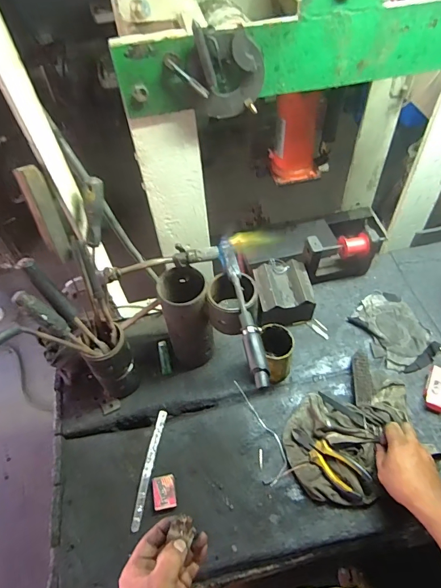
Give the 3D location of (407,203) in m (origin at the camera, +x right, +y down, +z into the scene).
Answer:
(0.525, -0.253, 1.075)

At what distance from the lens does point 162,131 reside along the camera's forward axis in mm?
764

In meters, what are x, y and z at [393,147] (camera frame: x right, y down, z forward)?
(0.679, -0.575, 1.508)

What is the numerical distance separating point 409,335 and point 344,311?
15.0cm

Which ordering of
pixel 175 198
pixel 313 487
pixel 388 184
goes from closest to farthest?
pixel 313 487 < pixel 175 198 < pixel 388 184

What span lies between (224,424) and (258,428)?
0.069 meters

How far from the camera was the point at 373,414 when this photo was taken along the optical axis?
70.0cm

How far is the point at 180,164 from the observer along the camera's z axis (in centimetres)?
83.1

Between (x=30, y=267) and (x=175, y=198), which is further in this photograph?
(x=175, y=198)

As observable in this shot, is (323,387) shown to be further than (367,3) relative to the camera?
Yes

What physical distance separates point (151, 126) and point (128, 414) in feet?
1.895

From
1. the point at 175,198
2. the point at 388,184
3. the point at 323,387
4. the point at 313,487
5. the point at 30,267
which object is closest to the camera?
the point at 30,267

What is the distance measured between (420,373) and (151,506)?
1.995 feet

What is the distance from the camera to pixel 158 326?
92.4 cm

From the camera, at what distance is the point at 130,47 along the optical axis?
63.6cm

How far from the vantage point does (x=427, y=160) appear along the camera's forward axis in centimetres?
96.6

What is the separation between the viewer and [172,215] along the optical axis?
94.4cm

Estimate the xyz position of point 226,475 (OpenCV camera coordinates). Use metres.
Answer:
(0.012, 0.340, 0.728)

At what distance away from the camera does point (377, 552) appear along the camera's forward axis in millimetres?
1236

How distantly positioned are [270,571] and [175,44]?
892 mm

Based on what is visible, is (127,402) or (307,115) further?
(307,115)

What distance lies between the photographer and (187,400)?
0.820 m

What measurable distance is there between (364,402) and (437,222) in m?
1.187
